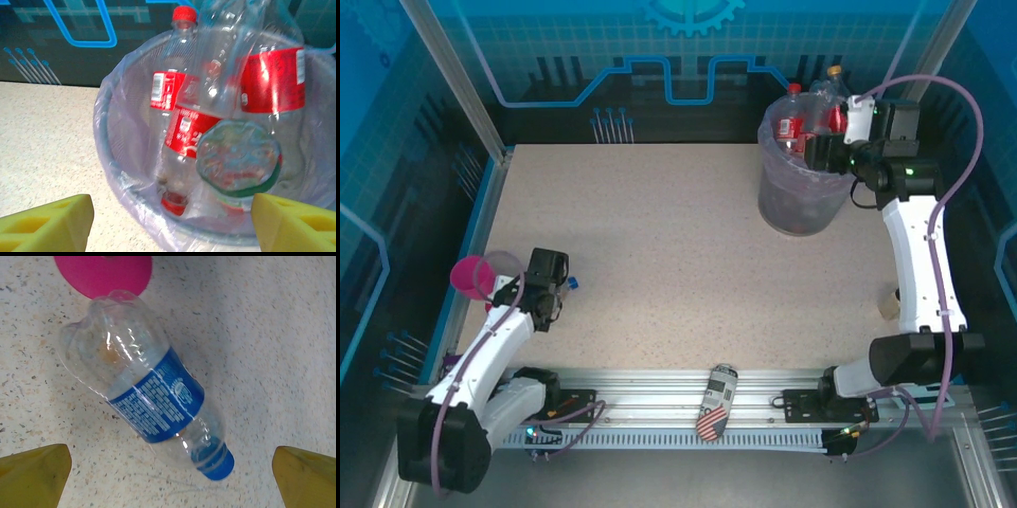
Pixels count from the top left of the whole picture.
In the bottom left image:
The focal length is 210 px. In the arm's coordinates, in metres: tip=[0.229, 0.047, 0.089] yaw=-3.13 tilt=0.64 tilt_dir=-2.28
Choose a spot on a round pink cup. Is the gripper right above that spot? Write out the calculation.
Round pink cup: pixel (105, 274)
Going straight down, the gripper lands at: (144, 436)
Error right in the image ≈ -0.019 m
Error up in the image ≈ 0.116 m
Image right, in the arm's axes = (cos(yaw), sin(yaw)) = (cos(-3.13), sin(-3.13)) = (-1.000, -0.012)
Image up, in the arm's axes = (-sin(yaw), cos(yaw)) = (0.012, -1.000)
Move = error right * image right + error up * image up = -0.019 * (-1.000, -0.012) + 0.116 * (0.012, -1.000) = (0.020, -0.116) m
New position = tip + move = (0.229, 0.047) + (0.020, -0.116) = (0.249, -0.069) m
Length of the move = sqrt(0.020^2 + (-0.116)^2) = 0.118 m
Lined up (within 0.02 m)? 0.118 >= 0.02, so no
